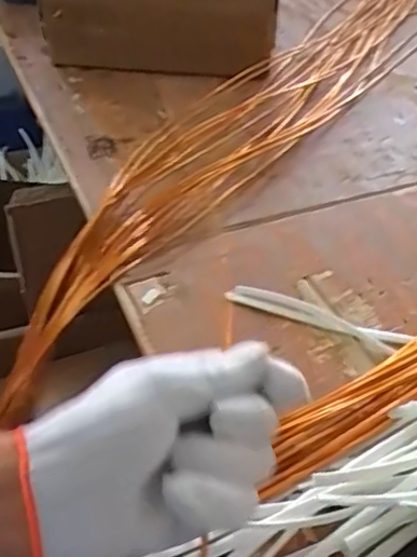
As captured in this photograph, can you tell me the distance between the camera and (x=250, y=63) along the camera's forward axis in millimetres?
901

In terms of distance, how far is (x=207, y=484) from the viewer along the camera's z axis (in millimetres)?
302

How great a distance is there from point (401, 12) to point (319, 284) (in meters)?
0.72

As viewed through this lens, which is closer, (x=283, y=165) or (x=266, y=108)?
(x=283, y=165)

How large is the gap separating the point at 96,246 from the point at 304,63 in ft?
1.56

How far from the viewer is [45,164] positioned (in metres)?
1.43

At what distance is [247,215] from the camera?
687mm

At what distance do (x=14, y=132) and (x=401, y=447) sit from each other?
1289mm

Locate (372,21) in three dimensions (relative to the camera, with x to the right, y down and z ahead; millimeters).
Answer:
(270, -421, 1089)

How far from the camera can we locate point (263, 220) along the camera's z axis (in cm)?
68.3

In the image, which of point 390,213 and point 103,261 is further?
point 390,213

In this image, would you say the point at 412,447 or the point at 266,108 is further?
the point at 266,108

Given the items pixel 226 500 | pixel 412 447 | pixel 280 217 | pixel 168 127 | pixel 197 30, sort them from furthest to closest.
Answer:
pixel 197 30 > pixel 168 127 > pixel 280 217 > pixel 412 447 > pixel 226 500

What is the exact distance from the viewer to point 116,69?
0.90 m

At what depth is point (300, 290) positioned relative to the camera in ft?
1.99

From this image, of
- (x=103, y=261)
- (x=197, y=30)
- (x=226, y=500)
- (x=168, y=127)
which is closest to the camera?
(x=226, y=500)

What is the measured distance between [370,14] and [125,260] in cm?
73.1

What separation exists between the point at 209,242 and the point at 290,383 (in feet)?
1.08

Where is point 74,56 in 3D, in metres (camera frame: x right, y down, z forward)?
(-0.177, -0.296, 0.902)

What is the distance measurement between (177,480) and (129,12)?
2.291 ft

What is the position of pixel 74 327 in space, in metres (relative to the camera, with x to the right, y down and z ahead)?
(-0.122, 0.045, 0.607)

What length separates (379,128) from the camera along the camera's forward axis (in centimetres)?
84.1

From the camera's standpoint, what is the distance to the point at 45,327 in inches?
24.49
